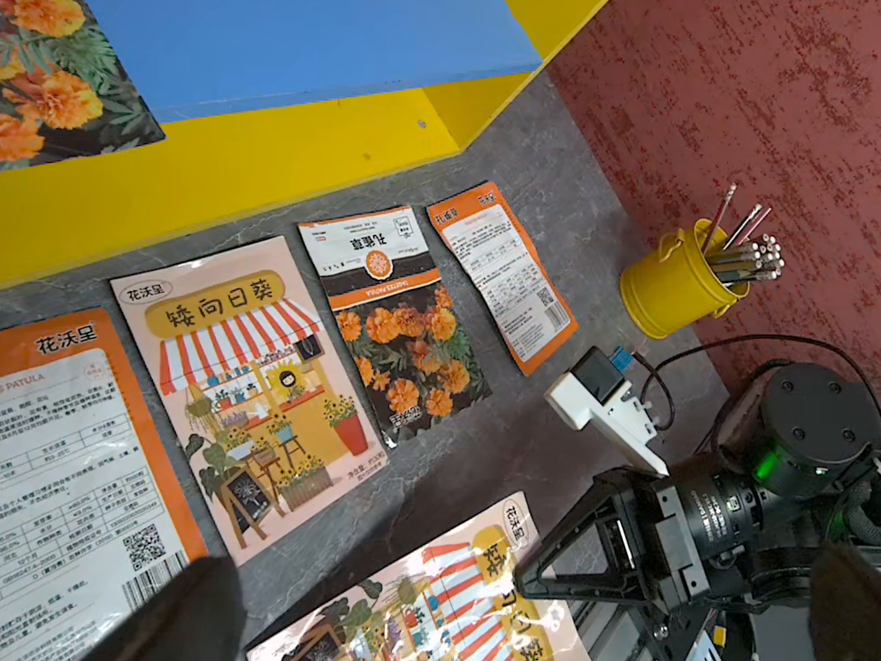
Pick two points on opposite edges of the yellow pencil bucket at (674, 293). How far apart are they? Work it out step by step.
True span ≈ 11.0 cm
Edge pixels: (629, 312), (709, 265)
Span in pixels = √((709 - 629)² + (312 - 265)²) = 93 px
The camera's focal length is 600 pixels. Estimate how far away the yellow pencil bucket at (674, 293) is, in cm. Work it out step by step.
Depth = focal length × true span / span in pixels = 600 × 11.0 / 93 = 71.0 cm
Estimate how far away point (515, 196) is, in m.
0.664
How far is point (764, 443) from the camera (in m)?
0.343
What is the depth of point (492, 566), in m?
0.394
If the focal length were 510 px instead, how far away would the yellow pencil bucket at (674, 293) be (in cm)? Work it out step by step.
Depth = focal length × true span / span in pixels = 510 × 11.0 / 93 = 60.3 cm
